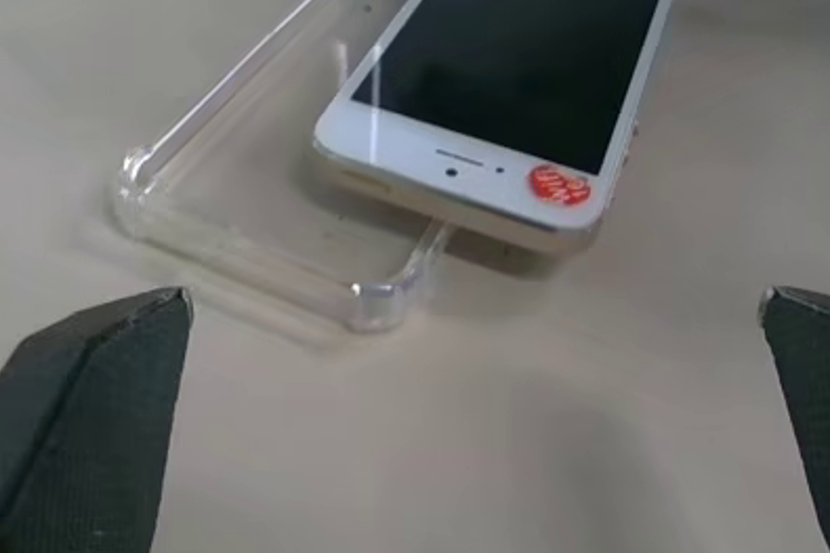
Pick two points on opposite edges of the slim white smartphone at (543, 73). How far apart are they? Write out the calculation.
Real span ≈ 5.5 cm
Opposite edges: (391, 22), (637, 105)
Apparent span = √((637 - 391)² + (105 - 22)²) = 260 px
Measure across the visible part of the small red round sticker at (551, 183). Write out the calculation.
Real span ≈ 1.1 cm
Opposite edges: (528, 175), (587, 198)
Apparent span = √((587 - 528)² + (198 - 175)²) = 63 px
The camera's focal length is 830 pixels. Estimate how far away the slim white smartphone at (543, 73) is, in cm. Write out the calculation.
Distance = focal length · real span / apparent span = 830 · 5.5 / 260 = 17.6 cm
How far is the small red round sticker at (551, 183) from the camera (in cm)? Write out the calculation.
Distance = focal length · real span / apparent span = 830 · 1.1 / 63 = 14.5 cm
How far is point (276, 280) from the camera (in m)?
0.14
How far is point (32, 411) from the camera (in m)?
0.07
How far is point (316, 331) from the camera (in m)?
0.13
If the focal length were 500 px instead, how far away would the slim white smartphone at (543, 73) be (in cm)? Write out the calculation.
Distance = focal length · real span / apparent span = 500 · 5.5 / 260 = 10.6 cm
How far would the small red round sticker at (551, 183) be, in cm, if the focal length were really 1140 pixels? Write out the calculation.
Distance = focal length · real span / apparent span = 1140 · 1.1 / 63 = 19.9 cm
